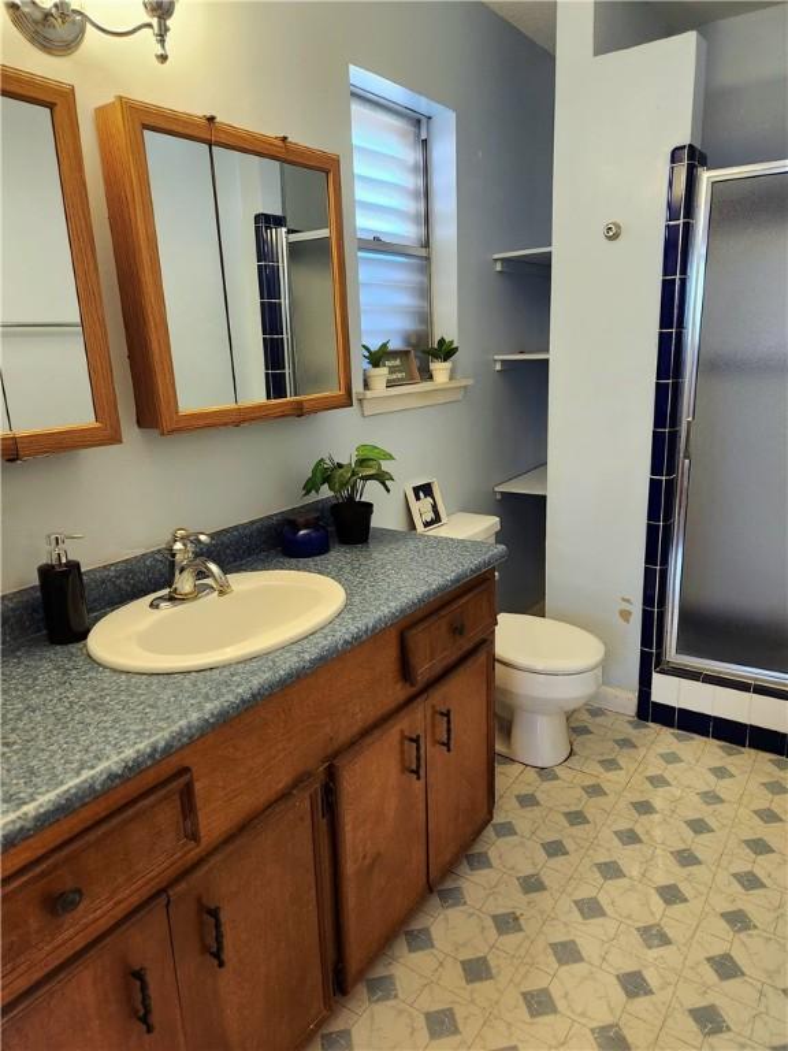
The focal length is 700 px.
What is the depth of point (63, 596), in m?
1.27
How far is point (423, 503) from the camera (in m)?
2.50
